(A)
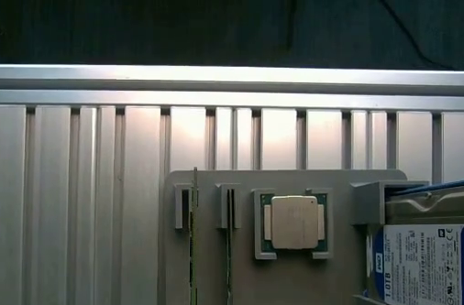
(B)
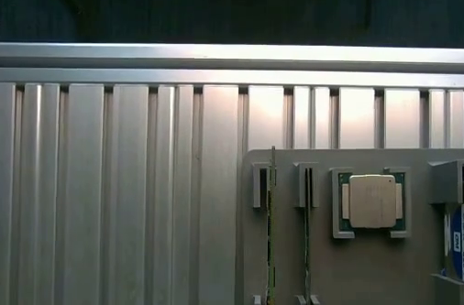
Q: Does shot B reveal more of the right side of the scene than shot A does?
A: no
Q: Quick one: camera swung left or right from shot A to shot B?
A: left
